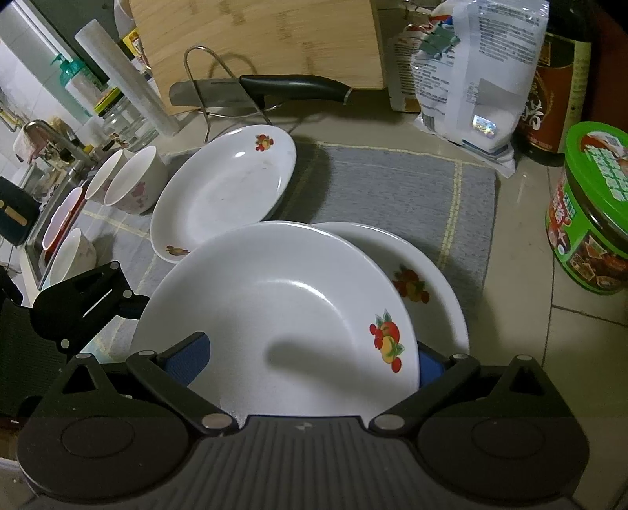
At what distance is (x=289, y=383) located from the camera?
14.6 cm

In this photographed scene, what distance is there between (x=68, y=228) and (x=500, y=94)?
797 millimetres

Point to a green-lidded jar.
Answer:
(593, 204)

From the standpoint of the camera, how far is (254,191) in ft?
0.937

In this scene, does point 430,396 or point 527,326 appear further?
point 527,326

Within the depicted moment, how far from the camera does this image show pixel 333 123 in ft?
0.987

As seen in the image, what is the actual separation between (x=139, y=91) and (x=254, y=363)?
49.8 centimetres

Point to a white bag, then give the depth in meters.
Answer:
(471, 71), 0.155 meters

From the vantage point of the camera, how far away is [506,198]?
187mm

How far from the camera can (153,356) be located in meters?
0.093

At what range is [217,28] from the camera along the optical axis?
242 millimetres

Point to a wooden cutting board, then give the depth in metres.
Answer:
(255,43), 0.242 metres

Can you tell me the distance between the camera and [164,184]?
1.177ft

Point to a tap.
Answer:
[64, 141]

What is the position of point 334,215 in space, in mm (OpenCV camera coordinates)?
(25, -43, 240)

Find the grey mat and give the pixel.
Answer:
[393,188]

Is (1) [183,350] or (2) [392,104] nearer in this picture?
(1) [183,350]

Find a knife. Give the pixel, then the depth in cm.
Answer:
(275, 88), 25.5 cm

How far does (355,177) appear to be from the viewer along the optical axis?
250 millimetres

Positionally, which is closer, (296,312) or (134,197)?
(296,312)

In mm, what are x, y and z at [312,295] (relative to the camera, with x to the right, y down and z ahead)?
(5, 15, 158)

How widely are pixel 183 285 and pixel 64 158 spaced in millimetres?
1169

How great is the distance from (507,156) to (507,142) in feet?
0.046
